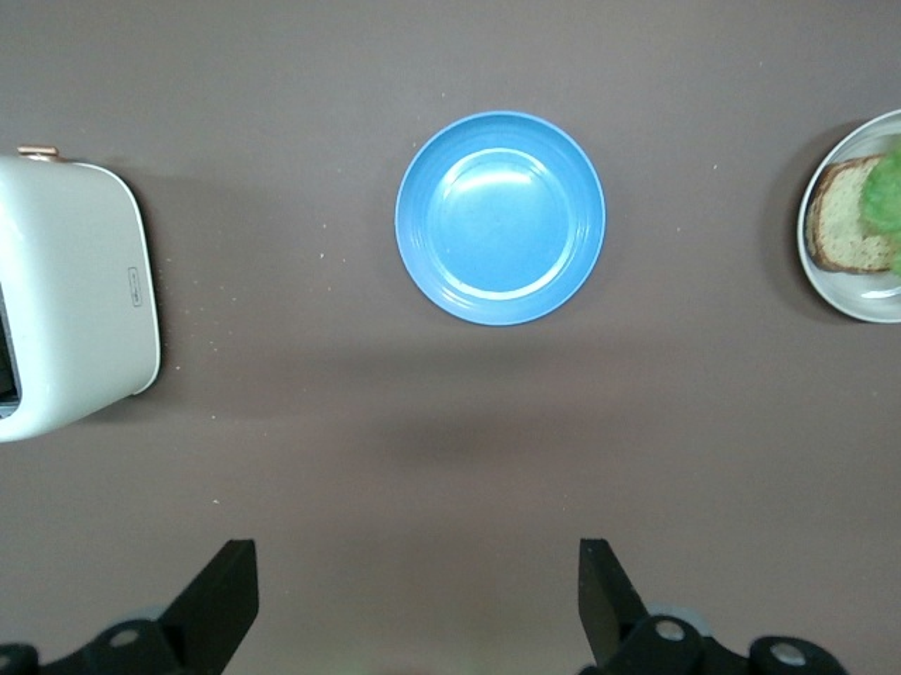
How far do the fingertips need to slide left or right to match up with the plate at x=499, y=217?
About 5.3 cm right, I think.
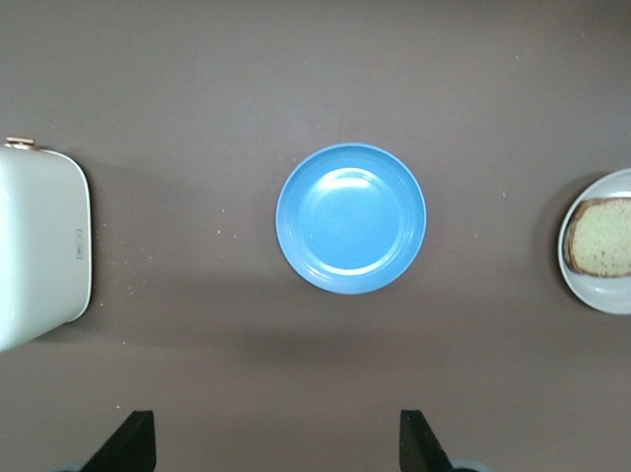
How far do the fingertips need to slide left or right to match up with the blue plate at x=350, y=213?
About 7.1 cm right, I think.
